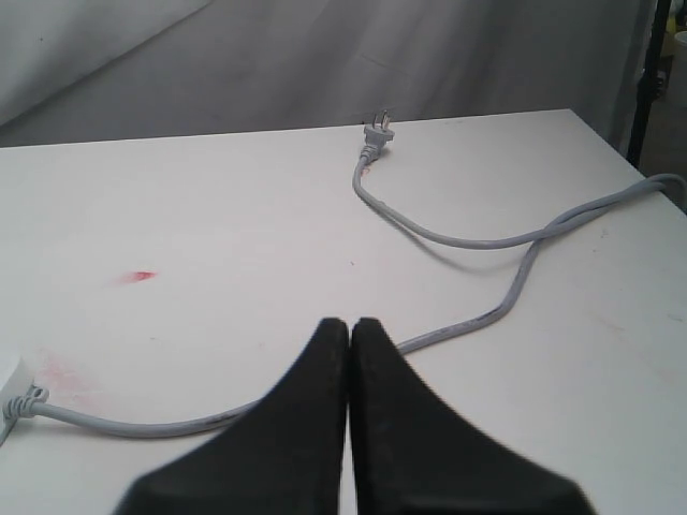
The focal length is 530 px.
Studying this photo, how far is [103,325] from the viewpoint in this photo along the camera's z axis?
393 millimetres

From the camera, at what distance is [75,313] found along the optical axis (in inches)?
15.96

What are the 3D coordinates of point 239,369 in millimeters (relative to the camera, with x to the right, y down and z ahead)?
(-69, 88, 353)

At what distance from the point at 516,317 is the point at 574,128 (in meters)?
0.349

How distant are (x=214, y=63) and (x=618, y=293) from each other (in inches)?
28.97

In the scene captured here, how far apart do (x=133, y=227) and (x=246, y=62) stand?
19.43 inches

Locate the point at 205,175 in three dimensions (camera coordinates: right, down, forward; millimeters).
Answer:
(-151, -69, 582)

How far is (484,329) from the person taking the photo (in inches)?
14.66

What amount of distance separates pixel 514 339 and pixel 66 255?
1.243 ft

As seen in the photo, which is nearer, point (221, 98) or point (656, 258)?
point (656, 258)

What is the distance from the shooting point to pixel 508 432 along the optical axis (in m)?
0.306

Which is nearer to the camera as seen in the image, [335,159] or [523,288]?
[523,288]

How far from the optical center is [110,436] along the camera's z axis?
31.5 cm

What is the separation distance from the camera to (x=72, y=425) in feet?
1.055

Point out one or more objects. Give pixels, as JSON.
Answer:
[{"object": "cord", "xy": [465, 326]}]

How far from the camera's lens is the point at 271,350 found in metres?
0.365

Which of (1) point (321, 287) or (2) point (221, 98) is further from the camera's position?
(2) point (221, 98)

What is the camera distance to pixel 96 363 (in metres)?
0.363
